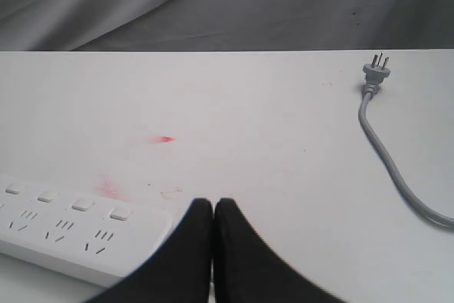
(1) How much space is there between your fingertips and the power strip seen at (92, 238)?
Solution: approx. 222 mm
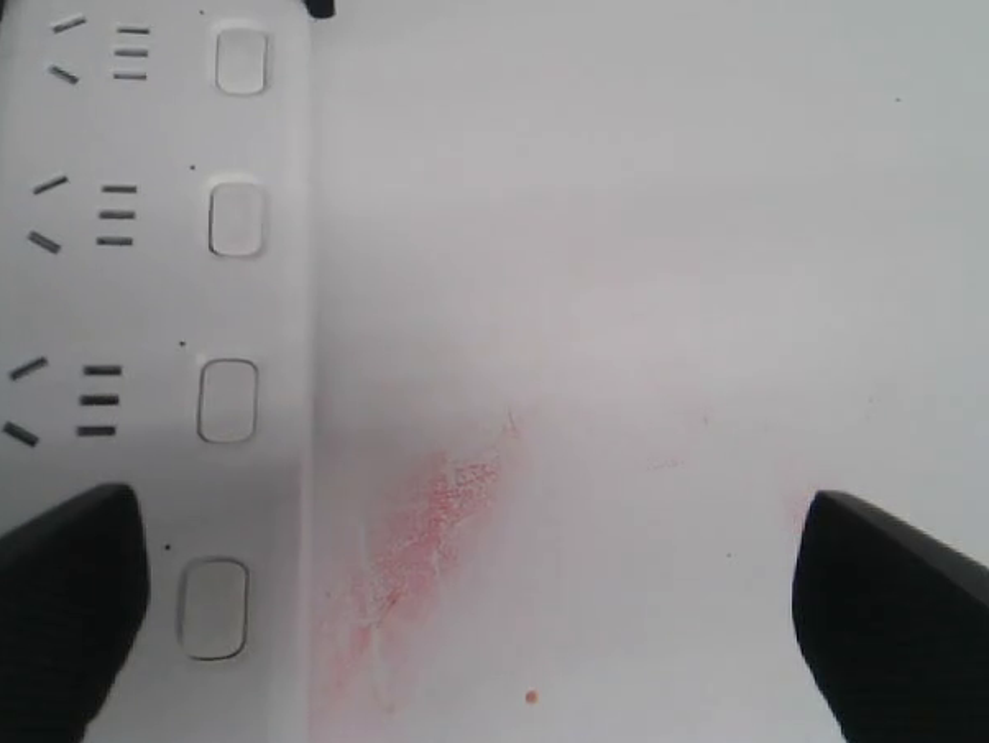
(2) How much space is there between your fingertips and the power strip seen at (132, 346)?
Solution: approx. 97 mm
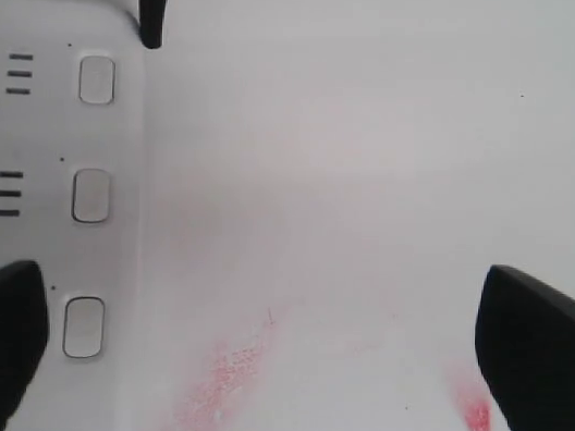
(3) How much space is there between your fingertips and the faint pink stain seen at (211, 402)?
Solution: approx. 94 mm
